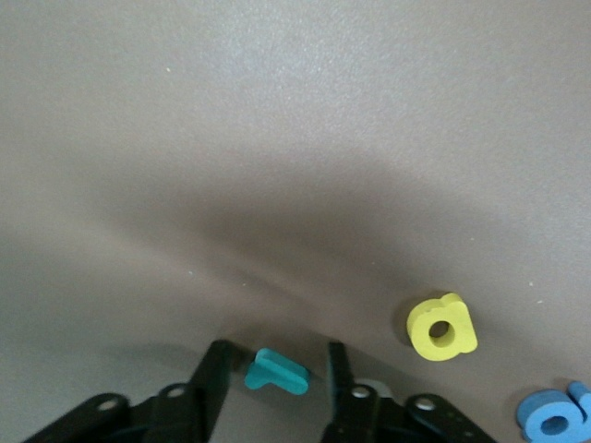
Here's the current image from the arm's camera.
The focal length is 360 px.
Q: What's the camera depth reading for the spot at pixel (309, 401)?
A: 16.0 centimeters
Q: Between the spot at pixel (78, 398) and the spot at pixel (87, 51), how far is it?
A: 14.9 centimeters
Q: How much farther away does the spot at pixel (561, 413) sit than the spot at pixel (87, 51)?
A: 2.1 centimeters
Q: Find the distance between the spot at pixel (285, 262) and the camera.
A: 14.4 centimeters
